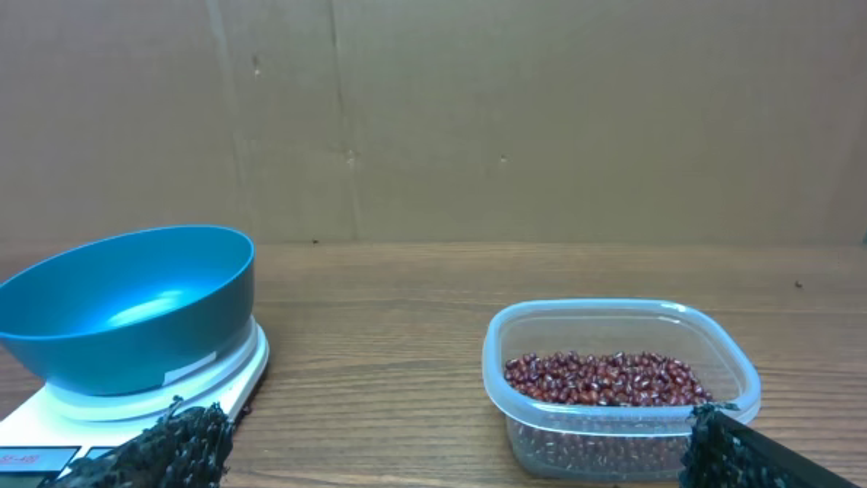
Need the left-right offset of the scale near (69, 424) wrt the fingertips. A rough figure will do.
26cm to the left

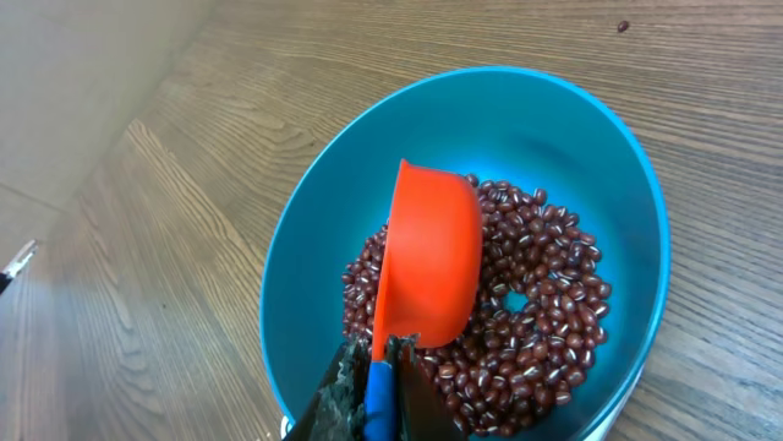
Need the left-right offset of the blue bowl near (504, 123) wrt the fingertips. A rough figure will do.
5cm to the right

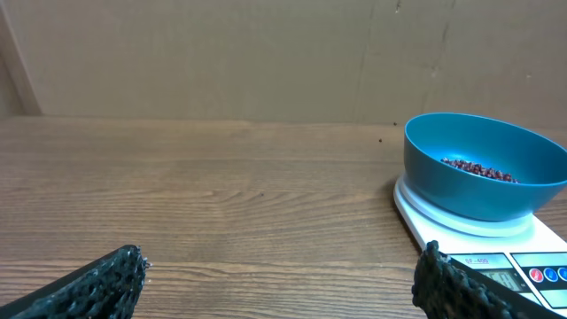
Need the left-right offset of the blue bowl near (481, 140) wrt the fingertips. A rough figure will do.
27cm to the right

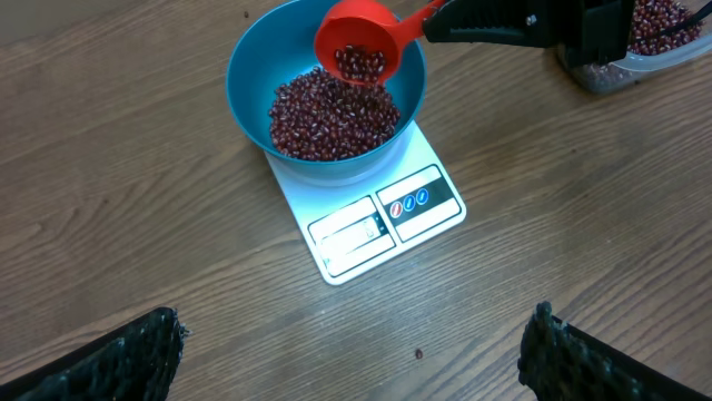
Need the left-right offset of the bowl near (273, 55) wrt the fingertips. A rough figure will do.
8cm to the left

